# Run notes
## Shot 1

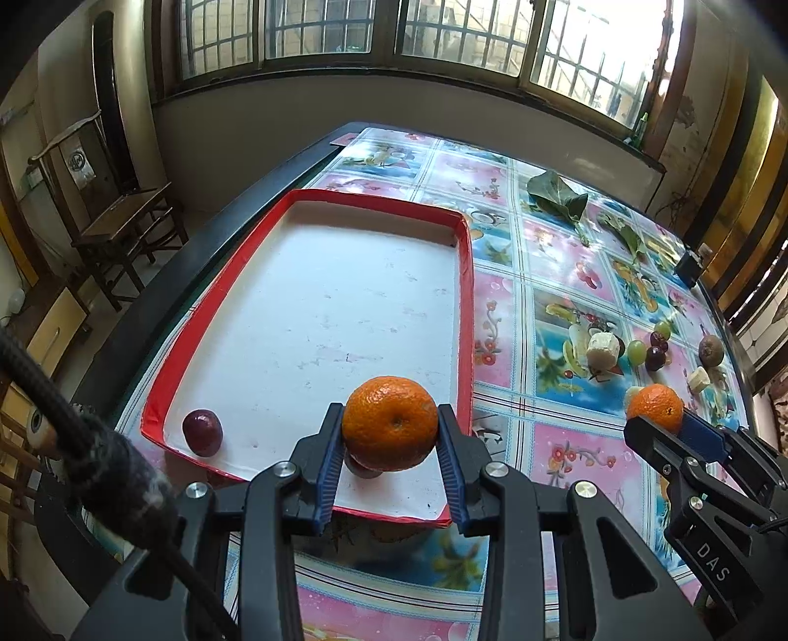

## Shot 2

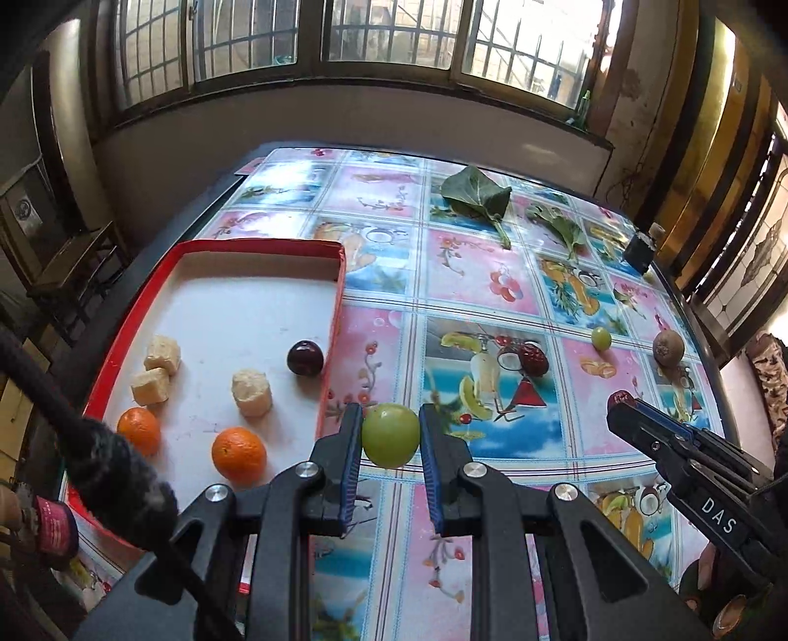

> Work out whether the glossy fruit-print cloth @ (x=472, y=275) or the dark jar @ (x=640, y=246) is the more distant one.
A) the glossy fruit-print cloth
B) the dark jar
B
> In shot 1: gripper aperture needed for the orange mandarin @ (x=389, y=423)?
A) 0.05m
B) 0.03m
B
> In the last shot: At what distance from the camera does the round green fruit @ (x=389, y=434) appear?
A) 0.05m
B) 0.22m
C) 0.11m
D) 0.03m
C
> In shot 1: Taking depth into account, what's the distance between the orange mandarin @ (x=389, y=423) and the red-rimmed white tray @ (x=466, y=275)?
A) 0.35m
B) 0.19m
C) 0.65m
B
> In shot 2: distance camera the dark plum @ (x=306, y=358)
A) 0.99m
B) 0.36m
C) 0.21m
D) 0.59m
C
